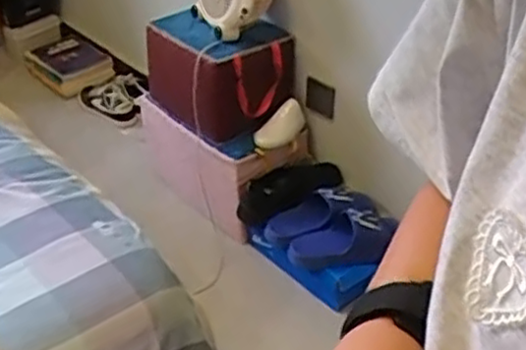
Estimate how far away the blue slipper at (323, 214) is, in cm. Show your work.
Opposite edges: (263, 238), (365, 194)
Actual size parallel to the image plane ≈ 24.7 cm
Size in the image = sqrt((365 - 263)^2 + (238 - 194)^2) = 111 px
Focal length ≈ 700 px
Depth = focal length * actual size / size in the image = 700 * 24.7 / 111 = 155.8 cm
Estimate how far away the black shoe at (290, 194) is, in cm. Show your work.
Opposite edges: (237, 215), (336, 165)
Actual size parallel to the image plane ≈ 25.7 cm
Size in the image = sqrt((336 - 237)^2 + (215 - 165)^2) = 111 px
Depth = focal length * actual size / size in the image = 700 * 25.7 / 111 = 162.1 cm
